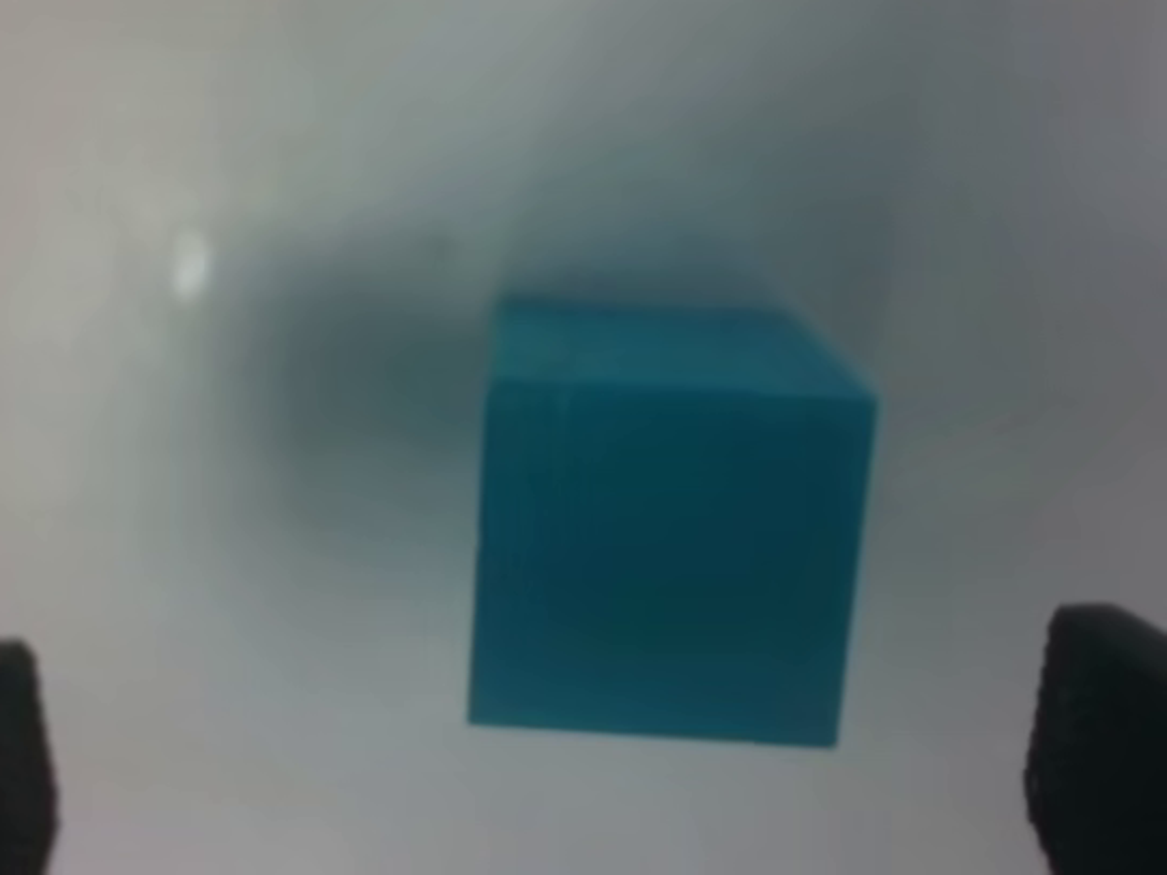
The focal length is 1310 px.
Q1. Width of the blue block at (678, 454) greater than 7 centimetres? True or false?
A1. False.

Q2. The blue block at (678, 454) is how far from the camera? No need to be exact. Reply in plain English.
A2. The z-distance from the camera to the blue block at (678, 454) is 13 centimetres.

